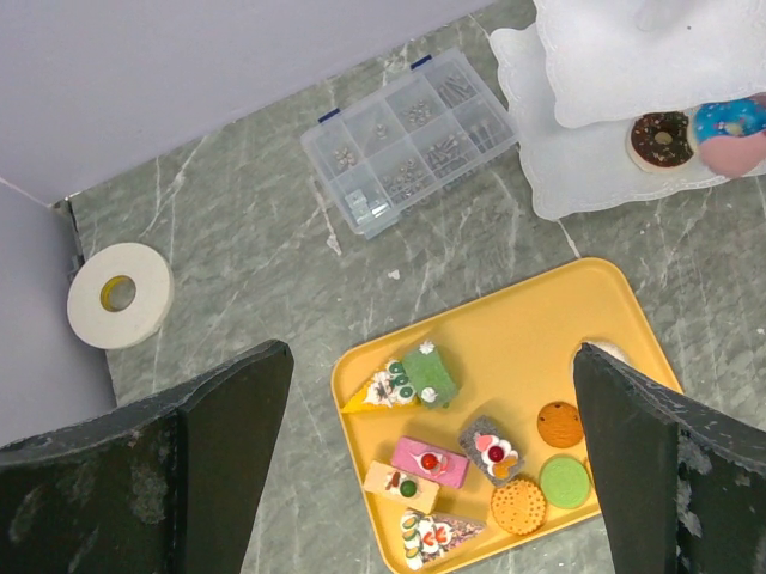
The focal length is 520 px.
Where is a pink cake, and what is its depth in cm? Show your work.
Location: (421, 459)
Edges: (395, 450), (465, 474)
Size in the image = √((465 − 395)² + (474 − 450)²) = 74 px
Real size ≈ 6.6 cm
Depth = focal length × real size / size in the image = 520 × 6.6 / 74 = 46.4 cm
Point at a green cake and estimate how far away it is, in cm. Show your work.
Location: (436, 389)
Edges: (414, 349), (444, 405)
Size in the image = √((444 − 414)² + (405 − 349)²) = 64 px
Real size ≈ 5.7 cm
Depth = focal length × real size / size in the image = 520 × 5.7 / 64 = 46.3 cm
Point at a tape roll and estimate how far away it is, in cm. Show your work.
Location: (115, 316)
Edges: (120, 244), (120, 348)
Size in the image = 348 − 244 = 104 px
Real size ≈ 12.0 cm
Depth = focal length × real size / size in the image = 520 × 12.0 / 104 = 60.0 cm
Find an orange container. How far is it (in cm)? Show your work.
Location: (510, 337)
Edges: (350, 450), (652, 331)
Size in the image = √((652 − 350)² + (450 − 331)²) = 325 px
Real size ≈ 31.3 cm
Depth = focal length × real size / size in the image = 520 × 31.3 / 325 = 50.1 cm
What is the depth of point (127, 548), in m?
0.075
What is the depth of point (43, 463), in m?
0.062
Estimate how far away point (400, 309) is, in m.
0.536
